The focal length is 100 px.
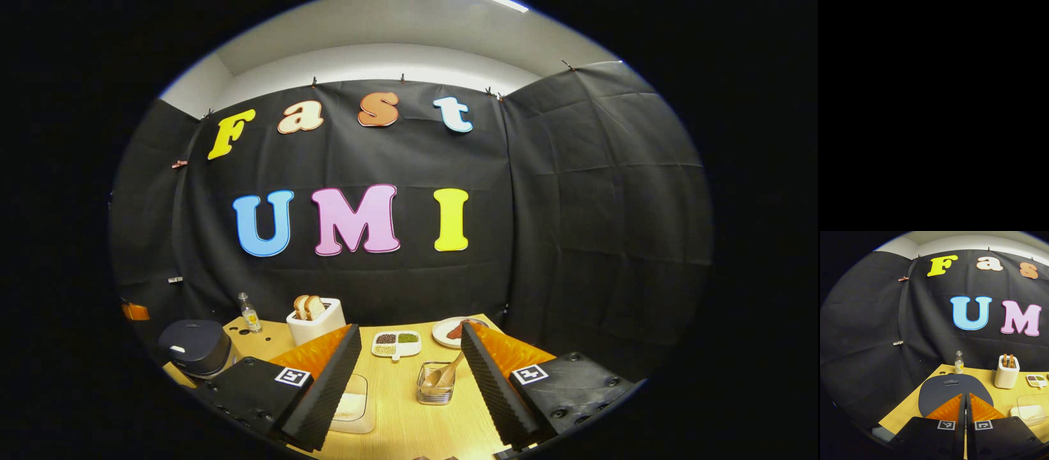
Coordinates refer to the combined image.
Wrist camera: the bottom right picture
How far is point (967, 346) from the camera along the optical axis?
31.03 inches

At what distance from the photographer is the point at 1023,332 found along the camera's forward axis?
55.2 centimetres

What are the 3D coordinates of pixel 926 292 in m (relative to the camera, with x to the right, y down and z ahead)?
(-0.118, -0.558, 0.842)

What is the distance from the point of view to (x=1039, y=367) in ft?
1.710

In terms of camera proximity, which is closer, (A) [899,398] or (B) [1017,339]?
(B) [1017,339]

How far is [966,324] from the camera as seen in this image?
0.754 m

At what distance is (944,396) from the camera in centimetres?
26.1

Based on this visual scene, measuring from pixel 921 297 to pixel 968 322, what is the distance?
51.2 cm

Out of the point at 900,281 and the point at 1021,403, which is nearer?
the point at 1021,403

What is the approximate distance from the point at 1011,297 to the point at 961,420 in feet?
2.827

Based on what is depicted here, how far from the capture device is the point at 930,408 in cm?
22.1

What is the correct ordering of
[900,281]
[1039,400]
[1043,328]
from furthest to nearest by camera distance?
[900,281]
[1043,328]
[1039,400]

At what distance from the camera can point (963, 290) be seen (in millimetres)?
691

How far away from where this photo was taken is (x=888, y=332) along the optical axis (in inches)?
34.10

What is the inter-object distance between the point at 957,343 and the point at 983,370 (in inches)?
12.76

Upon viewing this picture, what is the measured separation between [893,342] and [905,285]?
67.3 cm

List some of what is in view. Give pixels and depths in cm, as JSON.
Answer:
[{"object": "white toaster", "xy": [1006, 375], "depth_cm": 42.1}, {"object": "small bottle", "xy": [959, 363], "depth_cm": 67.9}, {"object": "wooden table", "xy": [1004, 398], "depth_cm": 38.0}, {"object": "dark blue rice cooker", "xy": [953, 387], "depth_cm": 29.5}]

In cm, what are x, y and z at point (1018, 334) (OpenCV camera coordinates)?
(63.4, -10.4, 57.6)
